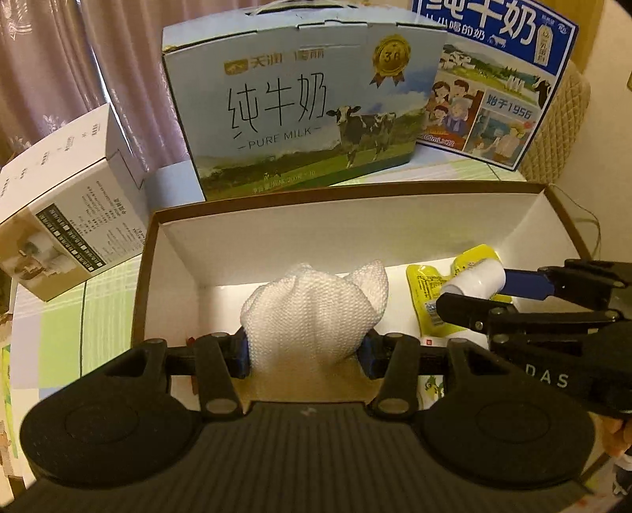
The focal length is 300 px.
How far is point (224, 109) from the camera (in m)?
0.215
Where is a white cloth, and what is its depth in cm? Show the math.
Position in the image: (306, 323)
Edges: (244, 329), (366, 331)
Size in pixels = √((366 − 244)² + (331 − 329)²) = 122 px
Physical size ≈ 5.0 cm
Distance = focal length × physical size ÷ size in pixels = 300 × 5.0 ÷ 122 = 12.3 cm
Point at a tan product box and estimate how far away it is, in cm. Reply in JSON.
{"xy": [73, 205], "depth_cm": 20.0}
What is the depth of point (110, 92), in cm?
81.5
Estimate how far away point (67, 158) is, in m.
0.196
